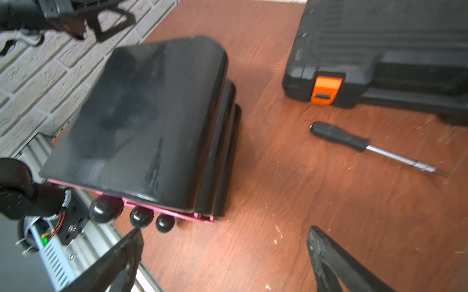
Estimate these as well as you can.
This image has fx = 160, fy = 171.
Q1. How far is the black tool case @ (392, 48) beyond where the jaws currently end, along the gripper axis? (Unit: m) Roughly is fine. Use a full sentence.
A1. In the gripper's forward direction, the gap from the tips to the black tool case @ (392, 48) measures 0.22 metres.

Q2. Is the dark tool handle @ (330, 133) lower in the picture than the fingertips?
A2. No.

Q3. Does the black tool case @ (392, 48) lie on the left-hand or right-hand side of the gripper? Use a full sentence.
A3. To reach the black tool case @ (392, 48), the hand has to go right.

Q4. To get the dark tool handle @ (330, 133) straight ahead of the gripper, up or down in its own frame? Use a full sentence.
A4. In the gripper's frame, the vertical direction toward the dark tool handle @ (330, 133) is down.

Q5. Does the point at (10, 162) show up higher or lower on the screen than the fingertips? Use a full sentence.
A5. In the 2D image, the point at (10, 162) appears higher than the fingertips.

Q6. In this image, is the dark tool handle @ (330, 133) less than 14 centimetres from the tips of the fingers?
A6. no

